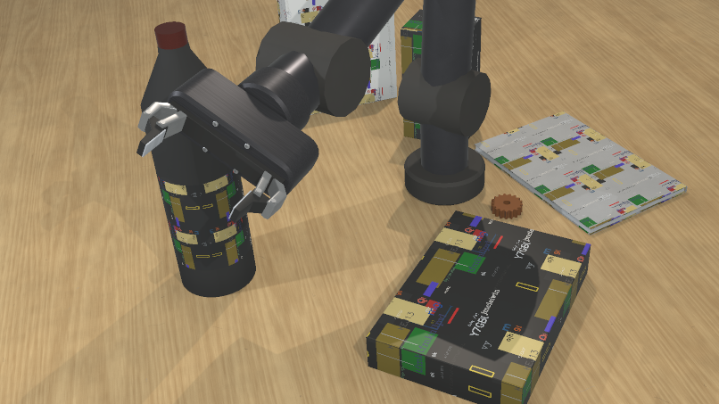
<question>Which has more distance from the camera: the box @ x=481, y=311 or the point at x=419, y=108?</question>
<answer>The point at x=419, y=108.</answer>
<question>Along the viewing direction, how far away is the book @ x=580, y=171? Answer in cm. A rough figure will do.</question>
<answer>About 112 cm.</answer>
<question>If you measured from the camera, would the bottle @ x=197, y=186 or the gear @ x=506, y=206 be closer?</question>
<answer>The bottle.</answer>
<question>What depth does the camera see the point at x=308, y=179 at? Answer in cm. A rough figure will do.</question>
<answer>About 116 cm.</answer>
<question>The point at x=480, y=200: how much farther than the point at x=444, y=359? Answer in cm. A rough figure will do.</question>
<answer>About 28 cm.</answer>
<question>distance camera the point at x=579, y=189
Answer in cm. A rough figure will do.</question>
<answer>About 109 cm.</answer>
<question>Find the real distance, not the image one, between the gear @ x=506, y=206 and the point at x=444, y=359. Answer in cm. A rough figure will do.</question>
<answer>About 31 cm.</answer>
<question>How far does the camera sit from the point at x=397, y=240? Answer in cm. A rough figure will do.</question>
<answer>About 104 cm.</answer>
